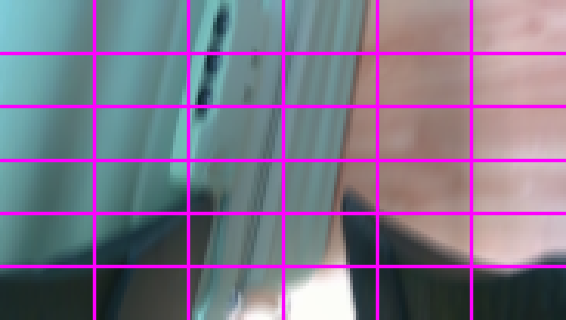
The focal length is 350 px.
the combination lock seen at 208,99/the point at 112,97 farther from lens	combination lock seen at 208,99
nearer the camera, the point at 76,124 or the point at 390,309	point at 390,309
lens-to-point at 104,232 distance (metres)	0.117
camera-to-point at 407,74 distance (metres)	0.275
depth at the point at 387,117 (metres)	0.278
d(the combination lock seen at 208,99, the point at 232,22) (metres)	0.034
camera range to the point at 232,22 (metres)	0.144
